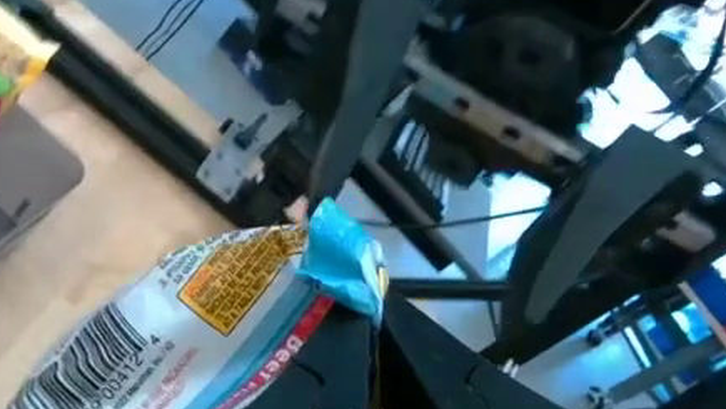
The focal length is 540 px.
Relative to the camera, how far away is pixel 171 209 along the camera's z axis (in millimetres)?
557

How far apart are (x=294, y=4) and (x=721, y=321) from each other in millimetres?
4093

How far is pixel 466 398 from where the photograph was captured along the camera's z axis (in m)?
0.064

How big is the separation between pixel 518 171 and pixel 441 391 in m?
0.153

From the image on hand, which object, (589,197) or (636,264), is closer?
(589,197)

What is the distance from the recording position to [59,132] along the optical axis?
19.80 inches

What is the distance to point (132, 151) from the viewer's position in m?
0.571

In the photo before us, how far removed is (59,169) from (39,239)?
0.072 m

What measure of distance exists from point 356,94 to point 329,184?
0.031 metres

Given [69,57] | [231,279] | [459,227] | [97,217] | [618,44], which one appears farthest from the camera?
[459,227]

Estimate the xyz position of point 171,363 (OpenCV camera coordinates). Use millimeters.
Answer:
(-37, 30, 99)

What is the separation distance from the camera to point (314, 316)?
0.096 meters

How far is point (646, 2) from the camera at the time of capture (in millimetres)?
177

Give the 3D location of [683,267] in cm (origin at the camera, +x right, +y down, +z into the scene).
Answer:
(11.1, 2.2, 19.8)

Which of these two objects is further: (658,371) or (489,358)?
(658,371)

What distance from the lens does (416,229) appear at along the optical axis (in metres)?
0.924

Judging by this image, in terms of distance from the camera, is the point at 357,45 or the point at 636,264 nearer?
the point at 357,45

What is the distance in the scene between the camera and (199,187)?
60.6 centimetres

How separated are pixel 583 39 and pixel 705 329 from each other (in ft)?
13.830

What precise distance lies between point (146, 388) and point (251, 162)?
609 mm

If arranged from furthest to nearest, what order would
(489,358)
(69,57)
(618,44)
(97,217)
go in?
(489,358) → (69,57) → (97,217) → (618,44)

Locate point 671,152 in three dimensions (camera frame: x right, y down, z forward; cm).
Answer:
(9.0, -1.5, 16.8)

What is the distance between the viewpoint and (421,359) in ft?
0.246
